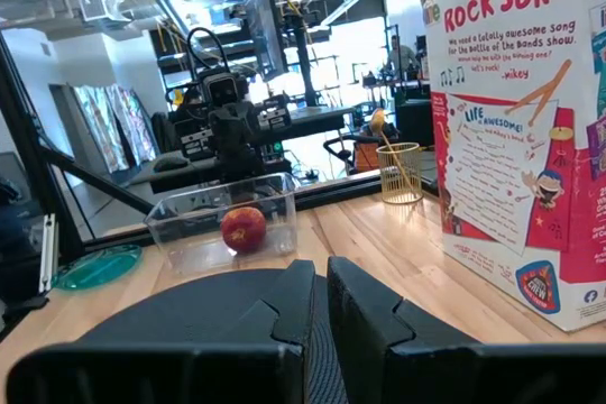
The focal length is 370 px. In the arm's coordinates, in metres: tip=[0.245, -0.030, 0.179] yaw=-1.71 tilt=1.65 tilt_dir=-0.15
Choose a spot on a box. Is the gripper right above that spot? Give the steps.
Box: pixel (536, 60)
Spot straight below the gripper: below the picture
Offset right in the picture ~ 0.193 m
Offset up in the picture ~ 0.203 m
Picture right, in the arm's axes = (cos(yaw), sin(yaw)) = (cos(-1.71), sin(-1.71)) = (-0.139, -0.990)
Picture up, in the arm's axes = (-sin(yaw), cos(yaw)) = (0.990, -0.139)
Move = offset right * picture right + offset up * picture up = 0.193 * (-0.139, -0.990) + 0.203 * (0.990, -0.139) = (0.174, -0.219) m
New position = tip + move = (0.245, -0.030) + (0.174, -0.219) = (0.419, -0.249) m
Length of the move = sqrt(0.174**2 + (-0.219)**2) = 0.280 m
Lined up (within 0.02 m)? 0.280 >= 0.02, so no
